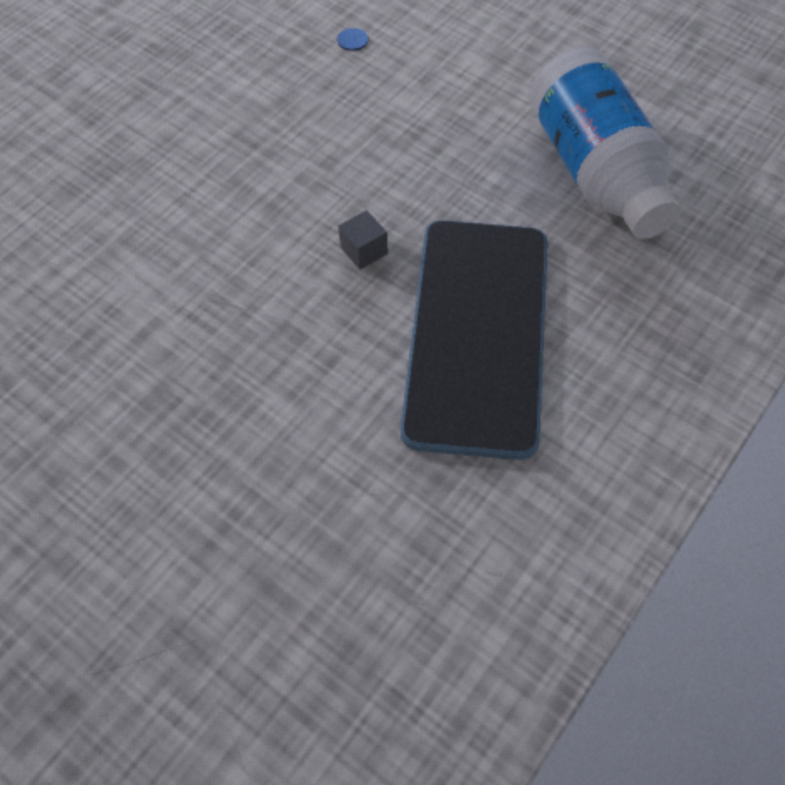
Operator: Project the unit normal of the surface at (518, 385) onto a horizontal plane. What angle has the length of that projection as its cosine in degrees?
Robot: 90°
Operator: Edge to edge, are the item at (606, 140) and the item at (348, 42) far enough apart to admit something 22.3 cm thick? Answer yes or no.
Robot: no
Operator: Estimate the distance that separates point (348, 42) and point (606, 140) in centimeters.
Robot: 21.6 cm
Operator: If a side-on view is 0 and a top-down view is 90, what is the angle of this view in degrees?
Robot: 61°
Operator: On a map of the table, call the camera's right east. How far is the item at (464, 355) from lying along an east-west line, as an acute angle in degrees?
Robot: 83°
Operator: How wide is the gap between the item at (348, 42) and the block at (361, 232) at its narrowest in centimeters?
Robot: 16.0 cm
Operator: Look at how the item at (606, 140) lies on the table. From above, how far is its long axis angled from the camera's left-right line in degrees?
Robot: 70°
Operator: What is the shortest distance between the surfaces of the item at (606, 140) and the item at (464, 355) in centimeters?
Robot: 3.3 cm
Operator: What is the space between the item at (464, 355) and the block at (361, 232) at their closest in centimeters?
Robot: 2.1 cm
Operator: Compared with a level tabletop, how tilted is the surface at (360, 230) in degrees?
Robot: 0°
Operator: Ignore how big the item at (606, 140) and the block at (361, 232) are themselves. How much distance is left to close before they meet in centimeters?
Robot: 12.0 cm
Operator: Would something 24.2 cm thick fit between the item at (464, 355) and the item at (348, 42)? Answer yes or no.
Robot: no
